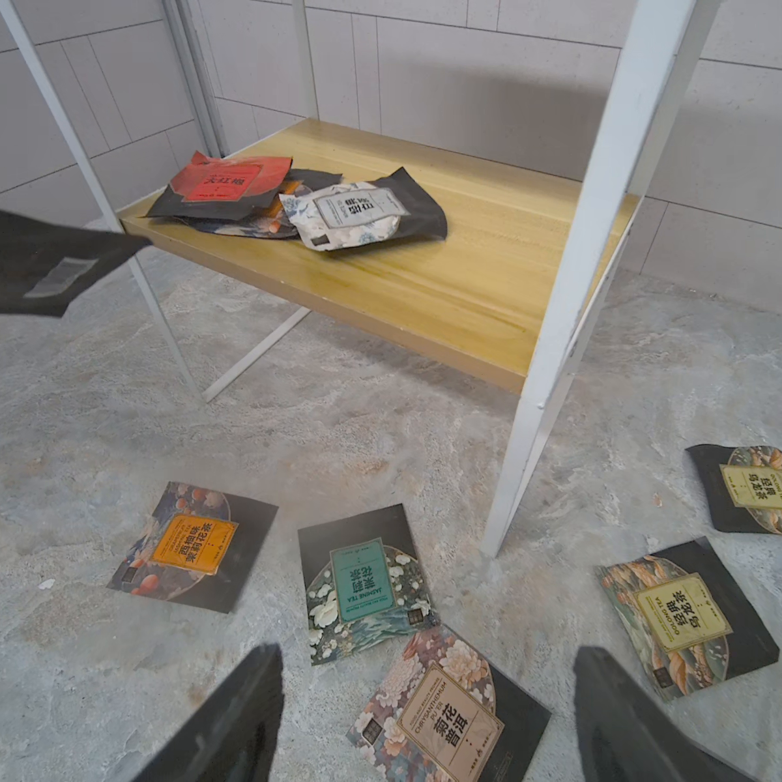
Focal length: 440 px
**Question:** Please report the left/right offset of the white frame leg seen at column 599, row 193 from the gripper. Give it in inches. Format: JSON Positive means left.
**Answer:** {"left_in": -2.0}

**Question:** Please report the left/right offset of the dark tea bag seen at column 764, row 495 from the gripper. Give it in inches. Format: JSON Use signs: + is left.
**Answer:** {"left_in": -10.3}

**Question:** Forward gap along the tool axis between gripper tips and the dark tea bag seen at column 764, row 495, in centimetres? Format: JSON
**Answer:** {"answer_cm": 21.8}

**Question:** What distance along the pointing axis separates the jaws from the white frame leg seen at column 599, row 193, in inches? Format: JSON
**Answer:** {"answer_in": 3.2}

